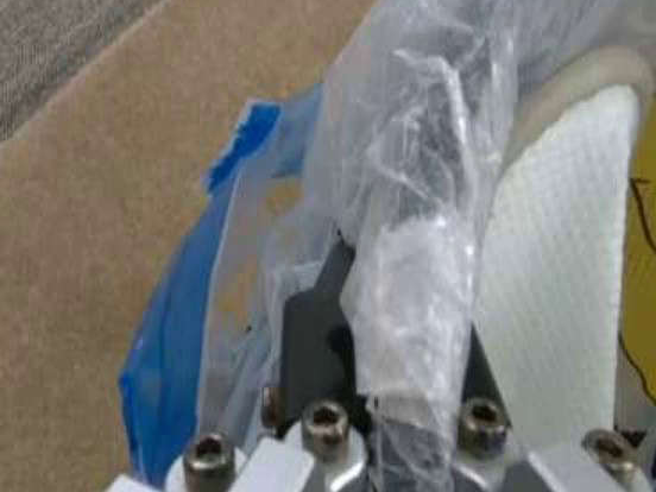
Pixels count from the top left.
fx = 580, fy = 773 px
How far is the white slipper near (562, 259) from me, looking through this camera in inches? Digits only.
6.3
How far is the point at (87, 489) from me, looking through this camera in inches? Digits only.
15.3
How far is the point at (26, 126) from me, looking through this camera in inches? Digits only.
18.9
